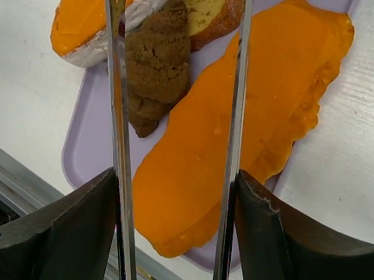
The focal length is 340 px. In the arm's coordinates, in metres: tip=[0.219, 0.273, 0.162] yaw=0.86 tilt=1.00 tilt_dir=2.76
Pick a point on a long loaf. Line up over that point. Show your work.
Long loaf: pixel (285, 75)
Spot straight below the gripper: (264, 165)
Gap right in the picture ≈ 0.029 m
Gap up in the picture ≈ 0.062 m
Picture right, in the arm's axes = (cos(yaw), sin(yaw)) = (cos(0.86), sin(0.86)) = (0.652, 0.758)
Picture up, in the arm's axes = (-sin(yaw), cos(yaw)) = (-0.758, 0.652)
Move = gap right × picture right + gap up × picture up = 0.029 × (0.652, 0.758) + 0.062 × (-0.758, 0.652) = (-0.028, 0.062) m
Goal = tip + move = (0.219, 0.273) + (-0.028, 0.062) = (0.191, 0.335) m
Length of the move = √((-0.028)² + 0.062²) = 0.068 m
Lined up before moving (within 0.02 m)? 0.068 ≥ 0.02, so no
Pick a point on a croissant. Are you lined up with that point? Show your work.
Croissant: pixel (160, 58)
Spot straight below the gripper: (264, 165)
Gap right in the picture ≈ -0.063 m
Gap up in the picture ≈ 0.082 m
Picture right, in the arm's axes = (cos(yaw), sin(yaw)) = (cos(0.86), sin(0.86)) = (0.652, 0.758)
Picture up, in the arm's axes = (-sin(yaw), cos(yaw)) = (-0.758, 0.652)
Move = gap right × picture right + gap up × picture up = -0.063 × (0.652, 0.758) + 0.082 × (-0.758, 0.652) = (-0.103, 0.006) m
Goal = tip + move = (0.219, 0.273) + (-0.103, 0.006) = (0.116, 0.279) m
Length of the move = √((-0.103)² + 0.006²) = 0.103 m
Lined up (within 0.02 m)? 0.103 ≥ 0.02, so no
